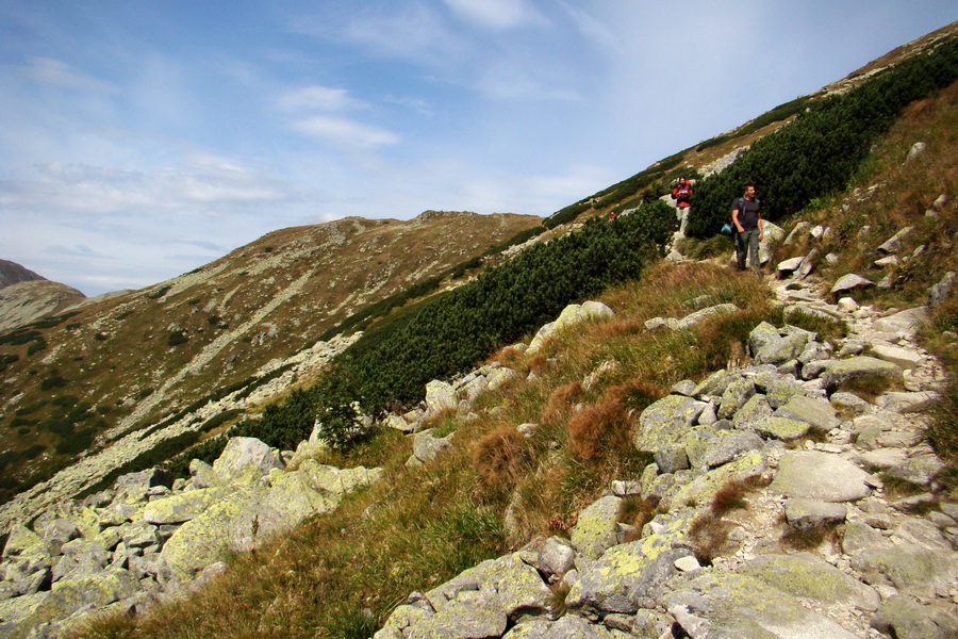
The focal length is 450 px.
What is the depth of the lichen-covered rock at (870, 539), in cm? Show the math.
Edges: (843, 551), (889, 540)
Real size ≈ 29.9 cm
Size in the image = sqrt((889 - 843)^2 + (551 - 540)^2) = 47 px
Depth = focal length * real size / size in the image = 450 * 29.9 / 47 = 286.3 cm
